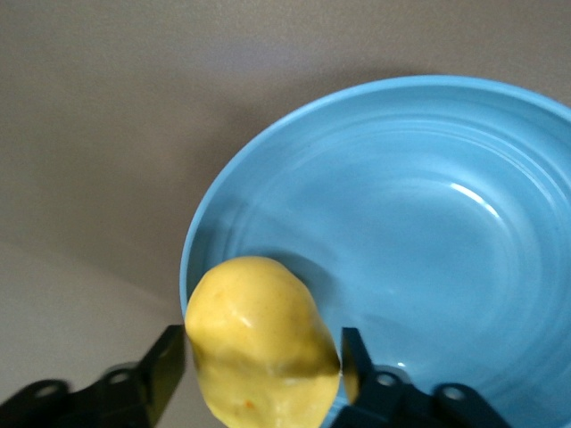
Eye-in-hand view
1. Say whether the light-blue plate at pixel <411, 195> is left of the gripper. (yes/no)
No
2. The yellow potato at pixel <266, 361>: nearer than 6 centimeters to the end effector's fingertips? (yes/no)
Yes
